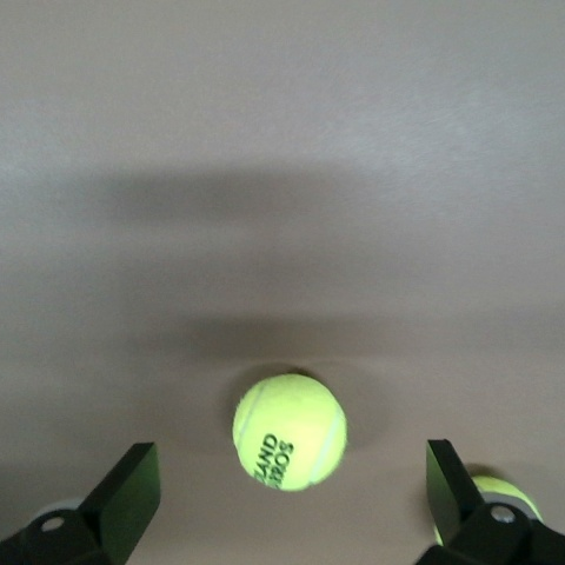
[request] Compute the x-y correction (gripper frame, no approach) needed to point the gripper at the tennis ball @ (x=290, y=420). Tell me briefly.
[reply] It's 7 millimetres to the left and 27 millimetres down.
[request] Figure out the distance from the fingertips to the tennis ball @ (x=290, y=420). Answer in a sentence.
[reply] Measured at the fingertips, my distance to the tennis ball @ (x=290, y=420) is 93 millimetres.
